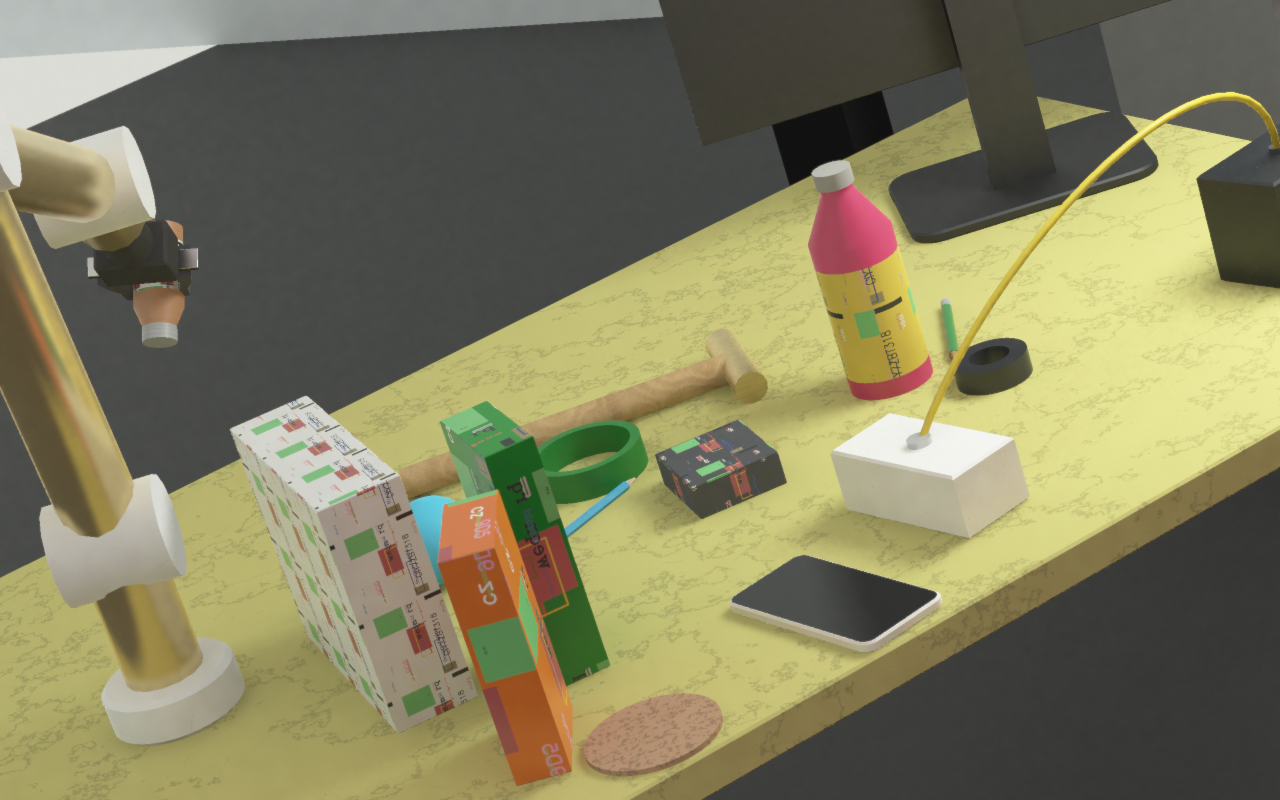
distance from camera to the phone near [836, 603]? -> ~2.25 metres.
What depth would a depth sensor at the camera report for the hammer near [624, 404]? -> ~2.65 metres.
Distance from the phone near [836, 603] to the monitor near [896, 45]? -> ~0.74 metres.
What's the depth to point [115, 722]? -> ~2.38 metres.
